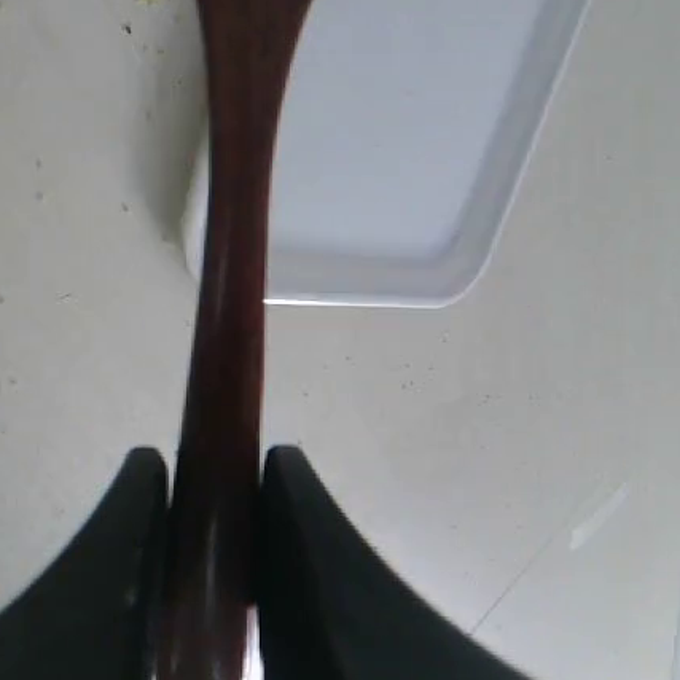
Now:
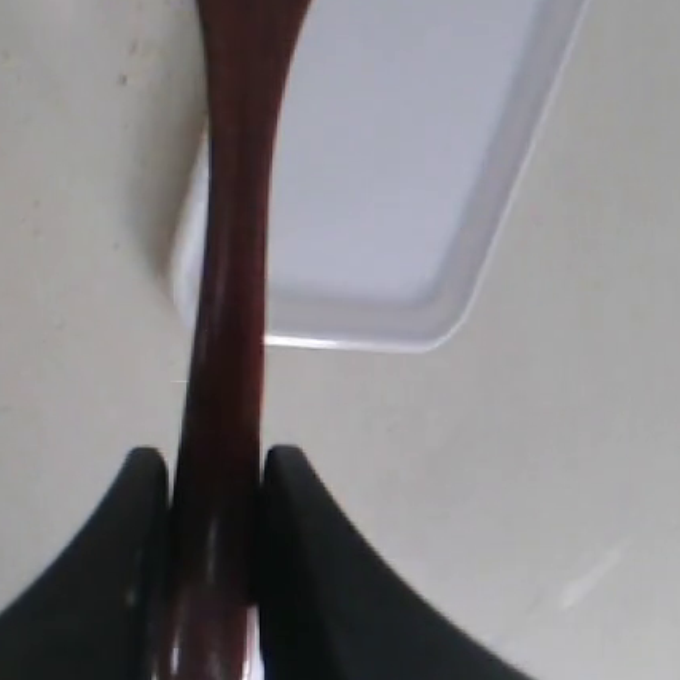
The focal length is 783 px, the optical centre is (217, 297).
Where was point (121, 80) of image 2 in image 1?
[125, 26]
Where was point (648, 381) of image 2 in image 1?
[654, 326]
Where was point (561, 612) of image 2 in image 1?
[559, 553]
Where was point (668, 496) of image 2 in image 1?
[666, 437]
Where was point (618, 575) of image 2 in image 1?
[615, 516]
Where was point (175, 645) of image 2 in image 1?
moved
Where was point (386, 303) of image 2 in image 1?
[399, 258]
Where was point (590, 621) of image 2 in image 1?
[586, 561]
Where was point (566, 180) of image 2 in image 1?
[584, 124]
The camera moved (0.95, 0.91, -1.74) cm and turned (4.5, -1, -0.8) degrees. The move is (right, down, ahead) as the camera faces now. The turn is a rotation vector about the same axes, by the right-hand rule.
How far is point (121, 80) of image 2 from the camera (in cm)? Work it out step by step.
Match in image 1: (125, 26)
Lens distortion: small
Without the rotation = (125, 26) rotated by (-4.5, 1, 0.8) degrees = (144, 92)
Shift in x = 144 - 121 = 23 px
Pixels from centre = 144 - 217 = -73 px
Depth = (focal length * move right - pixels from centre * move ahead) / shift = (783 * 0.95 - (-73) * (-1.74)) / 23 = (743.85 - 127.02) / 23 = 616.83 / 23 = 26.8 cm
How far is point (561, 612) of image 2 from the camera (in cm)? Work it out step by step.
Match in image 1: (559, 553)
Lens distortion: small
Without the rotation = (559, 553) rotated by (-4.5, 1, 0.8) degrees = (582, 630)
Shift in x = 582 - 561 = 21 px
Pixels from centre = 582 - 217 = 365 px
Depth = (focal length * move right - pixels from centre * move ahead) / shift = (783 * 0.95 - 365 * (-1.74)) / 21 = (743.85 - (-635.1)) / 21 = 1378.95 / 21 = 65.7 cm
